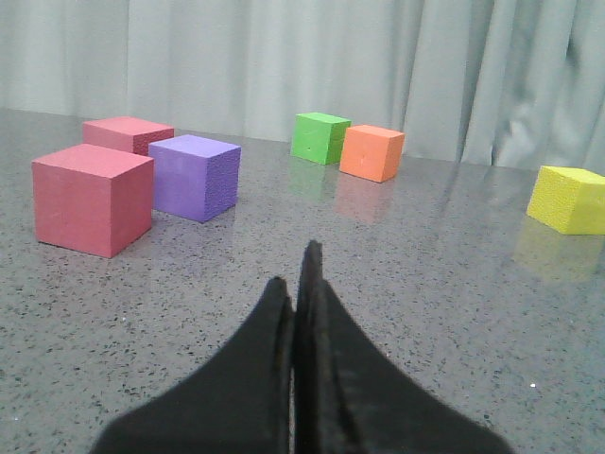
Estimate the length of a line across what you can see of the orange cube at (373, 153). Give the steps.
True span ≈ 7.9 cm
Endpoints: (343, 147), (400, 159)
Span in the image = √((400 − 343)² + (159 − 147)²) = 58 px
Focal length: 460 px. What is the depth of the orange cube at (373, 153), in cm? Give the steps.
Distance from the camera = focal length × true span / span in the image = 460 × 7.9 / 58 = 62.7 cm
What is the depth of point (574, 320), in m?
0.34
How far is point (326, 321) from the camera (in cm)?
9.3
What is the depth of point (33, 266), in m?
0.31
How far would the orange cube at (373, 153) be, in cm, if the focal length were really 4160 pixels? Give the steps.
Distance from the camera = focal length × true span / span in the image = 4160 × 7.9 / 58 = 566.6 cm
